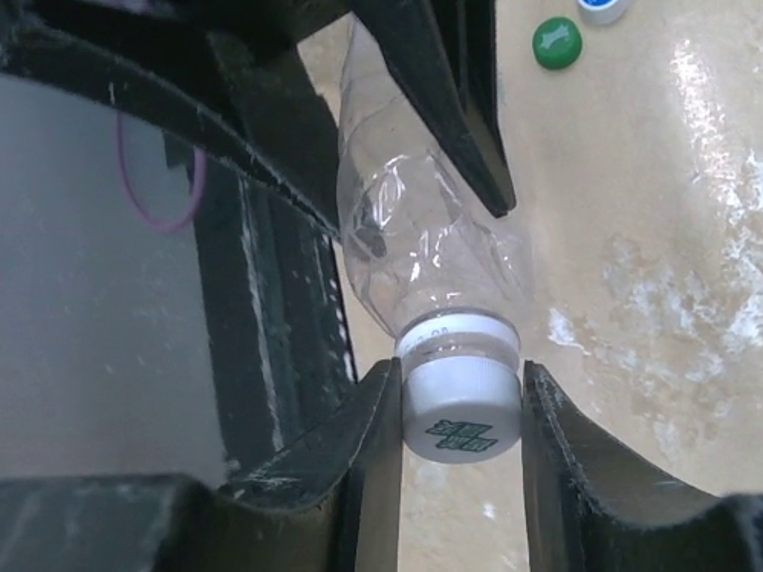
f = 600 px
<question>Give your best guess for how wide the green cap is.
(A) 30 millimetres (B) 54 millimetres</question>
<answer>A</answer>
